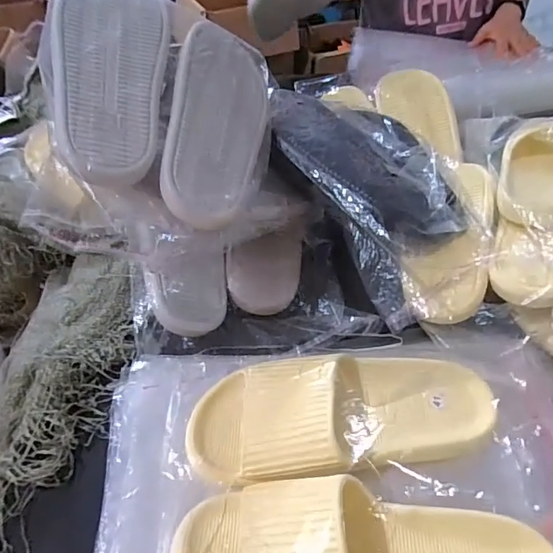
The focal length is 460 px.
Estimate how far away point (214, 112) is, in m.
0.46
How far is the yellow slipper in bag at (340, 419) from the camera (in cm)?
38.9
